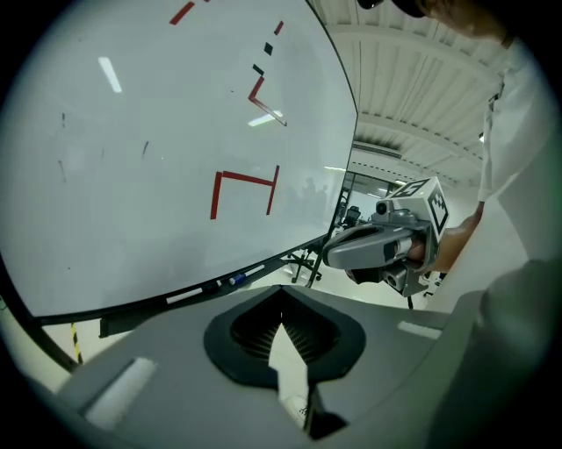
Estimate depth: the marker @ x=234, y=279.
Roughly 0.278 m
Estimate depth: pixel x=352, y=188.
Roughly 4.006 m
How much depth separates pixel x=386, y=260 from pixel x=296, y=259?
Roughly 1.820 m
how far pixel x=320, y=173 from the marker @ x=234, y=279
Roughly 0.466 m
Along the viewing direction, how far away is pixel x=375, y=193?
Roughly 3.726 m
